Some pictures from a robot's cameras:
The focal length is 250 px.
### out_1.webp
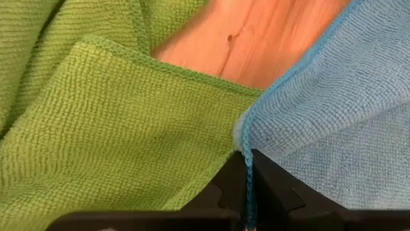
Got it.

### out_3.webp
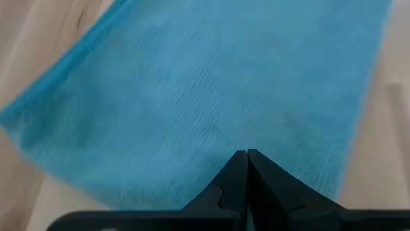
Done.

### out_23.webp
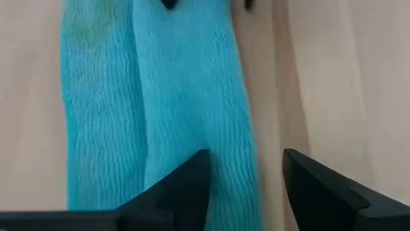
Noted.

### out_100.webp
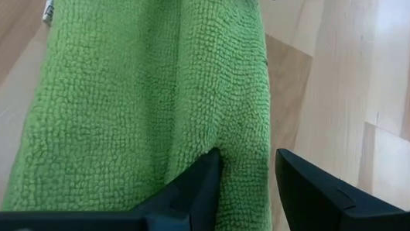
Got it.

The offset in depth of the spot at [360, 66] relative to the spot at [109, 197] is 0.060 m.
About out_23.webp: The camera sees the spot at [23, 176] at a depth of 0.140 m.
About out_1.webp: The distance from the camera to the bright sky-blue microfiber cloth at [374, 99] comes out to 0.128 m.
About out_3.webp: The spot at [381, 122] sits 0.142 m from the camera.
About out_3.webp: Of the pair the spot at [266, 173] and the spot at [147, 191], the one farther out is the spot at [147, 191].
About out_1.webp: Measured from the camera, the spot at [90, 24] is 0.120 m away.
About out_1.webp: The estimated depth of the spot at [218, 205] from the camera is 0.060 m.
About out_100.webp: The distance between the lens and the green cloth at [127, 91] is 0.121 m.
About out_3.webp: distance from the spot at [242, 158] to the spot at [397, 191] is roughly 0.099 m
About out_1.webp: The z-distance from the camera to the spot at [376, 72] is 0.134 m.
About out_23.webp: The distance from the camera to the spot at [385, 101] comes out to 0.129 m.
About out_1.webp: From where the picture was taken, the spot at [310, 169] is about 0.133 m away.
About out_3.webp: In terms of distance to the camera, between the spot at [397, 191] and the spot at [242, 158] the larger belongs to the spot at [397, 191].
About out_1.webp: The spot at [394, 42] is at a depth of 0.141 m.
